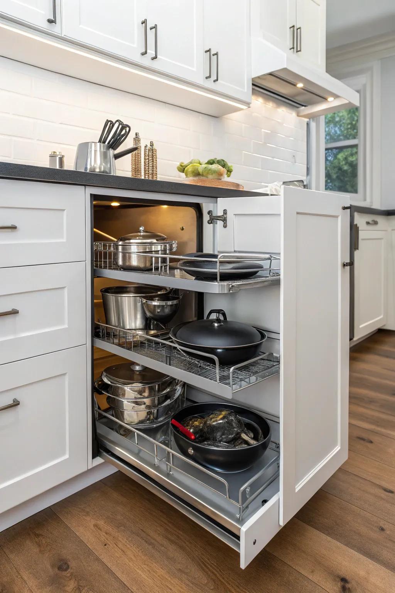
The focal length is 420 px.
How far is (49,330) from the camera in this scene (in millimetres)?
1165

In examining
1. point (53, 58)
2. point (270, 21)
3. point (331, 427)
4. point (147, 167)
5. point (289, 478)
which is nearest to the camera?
point (289, 478)

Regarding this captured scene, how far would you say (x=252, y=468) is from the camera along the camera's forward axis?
117 centimetres

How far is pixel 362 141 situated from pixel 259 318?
3334mm

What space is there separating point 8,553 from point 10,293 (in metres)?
0.68

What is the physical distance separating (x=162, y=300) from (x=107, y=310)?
0.22 metres

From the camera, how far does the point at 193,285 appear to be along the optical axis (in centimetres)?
100

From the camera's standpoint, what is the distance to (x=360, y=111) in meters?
3.94

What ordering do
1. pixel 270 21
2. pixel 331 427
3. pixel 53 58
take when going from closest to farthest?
pixel 331 427 < pixel 53 58 < pixel 270 21

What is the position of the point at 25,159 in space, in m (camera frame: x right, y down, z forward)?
(-0.66, -0.53, 1.63)

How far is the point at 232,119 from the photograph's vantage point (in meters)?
2.50

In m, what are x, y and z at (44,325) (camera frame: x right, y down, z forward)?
(-0.42, 0.08, 1.15)

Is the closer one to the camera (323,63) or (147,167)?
(147,167)

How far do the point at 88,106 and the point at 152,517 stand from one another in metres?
1.61

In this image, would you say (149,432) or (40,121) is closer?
(149,432)

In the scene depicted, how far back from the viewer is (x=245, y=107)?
7.34ft

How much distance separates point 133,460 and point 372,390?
154cm

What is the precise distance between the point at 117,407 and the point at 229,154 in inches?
68.0

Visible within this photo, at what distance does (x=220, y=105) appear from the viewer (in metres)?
2.19

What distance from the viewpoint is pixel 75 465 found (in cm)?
125

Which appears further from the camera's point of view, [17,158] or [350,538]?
[17,158]

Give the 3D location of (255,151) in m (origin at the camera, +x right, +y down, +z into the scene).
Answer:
(0.37, -0.92, 2.68)

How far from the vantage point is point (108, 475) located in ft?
4.82
